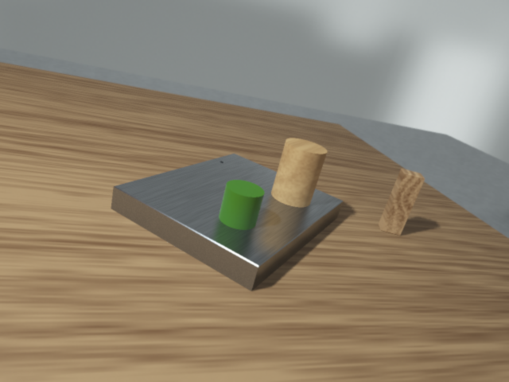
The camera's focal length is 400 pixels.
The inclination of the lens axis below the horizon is 23 degrees.
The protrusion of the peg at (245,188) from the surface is 2.5 cm.
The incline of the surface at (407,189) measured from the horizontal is 90 degrees.
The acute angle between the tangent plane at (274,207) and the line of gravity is 90 degrees.
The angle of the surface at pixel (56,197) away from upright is 90 degrees.
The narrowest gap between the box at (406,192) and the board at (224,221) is 4.1 cm.
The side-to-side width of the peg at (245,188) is 2.7 cm.
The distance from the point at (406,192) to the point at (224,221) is 17.6 cm.
